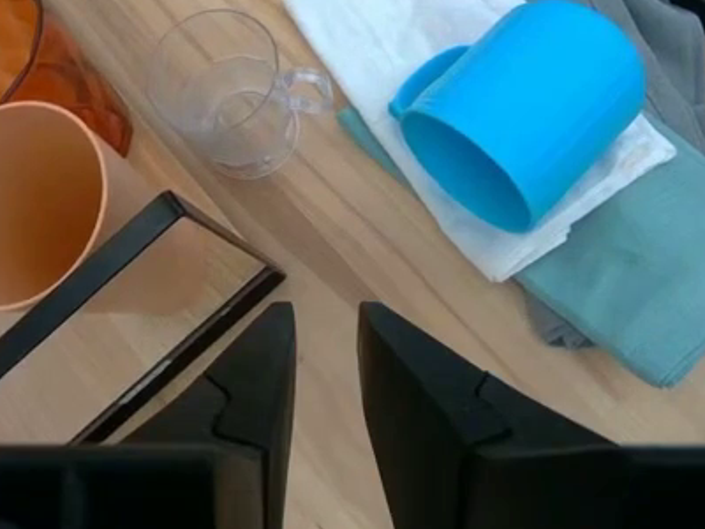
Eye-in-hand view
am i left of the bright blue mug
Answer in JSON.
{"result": true}
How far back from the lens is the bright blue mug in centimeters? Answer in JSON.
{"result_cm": 24.7}
